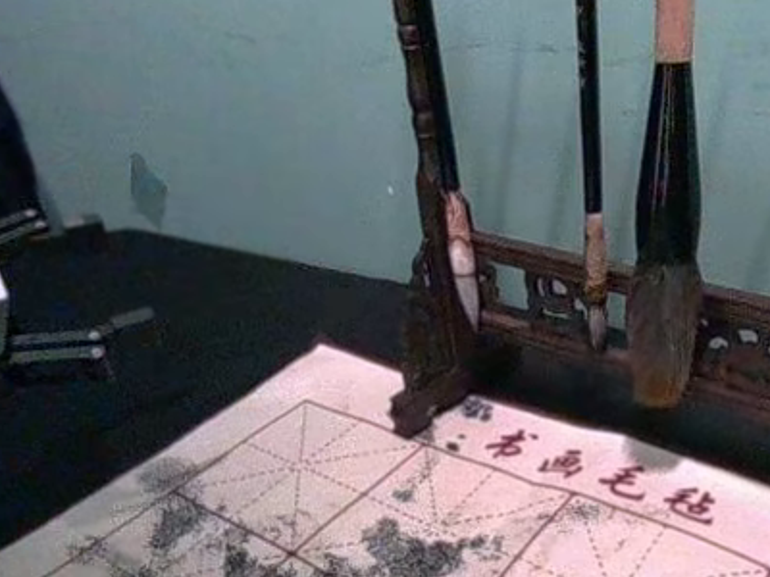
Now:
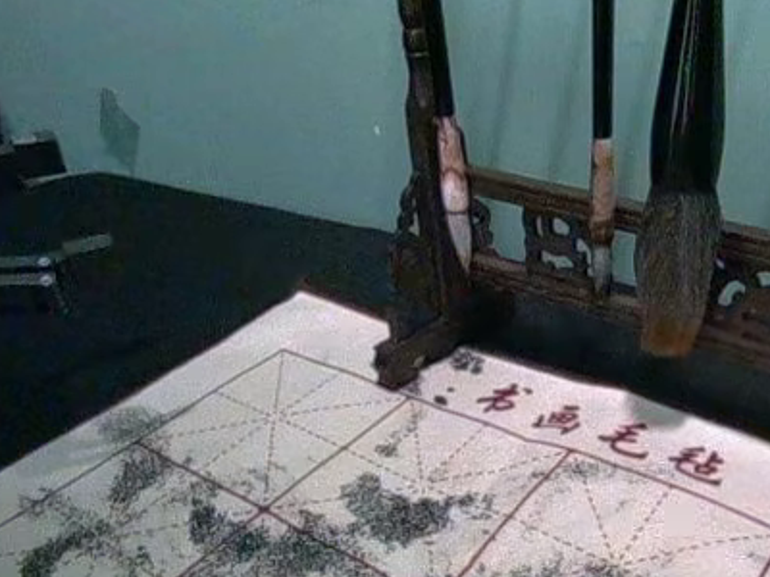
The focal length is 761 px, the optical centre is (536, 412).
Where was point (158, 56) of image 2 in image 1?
[185, 124]
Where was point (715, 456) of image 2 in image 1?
[707, 496]
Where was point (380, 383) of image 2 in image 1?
[396, 432]
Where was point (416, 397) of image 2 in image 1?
[430, 444]
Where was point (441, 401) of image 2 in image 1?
[453, 447]
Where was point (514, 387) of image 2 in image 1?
[521, 433]
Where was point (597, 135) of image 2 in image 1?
[589, 210]
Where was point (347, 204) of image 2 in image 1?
[363, 258]
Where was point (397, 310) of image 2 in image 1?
[410, 364]
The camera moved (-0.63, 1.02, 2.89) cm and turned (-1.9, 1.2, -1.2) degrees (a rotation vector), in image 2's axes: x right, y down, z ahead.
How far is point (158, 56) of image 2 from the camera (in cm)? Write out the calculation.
In image 1: (185, 124)
Lens distortion: small
Without the rotation = (185, 124) rotated by (1.9, -1.2, 1.2) degrees = (167, 84)
Disparity in y = 84 - 56 = 28 px
Pixels from centre = 84 - 412 = -328 px
Depth = (focal length * move down - pixels from centre * move ahead) / disparity = (761 * 1.02 - (-328) * 2.89) / 28 = (776.22 - (-947.92)) / 28 = 1724.14 / 28 = 61.6 cm
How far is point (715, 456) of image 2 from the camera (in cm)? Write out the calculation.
In image 1: (707, 496)
Lens distortion: small
Without the rotation = (707, 496) rotated by (1.9, -1.2, 1.2) degrees = (688, 474)
Disparity in x = 688 - 715 = -27 px
Pixels from centre = 688 - 536 = 152 px
Depth = (focal length * move right - pixels from centre * move ahead) / disparity = (761 * (-0.63) - 152 * 2.89) / (-27) = (-479.43 - 439.28) / (-27) = -918.71 / (-27) = 34.0 cm
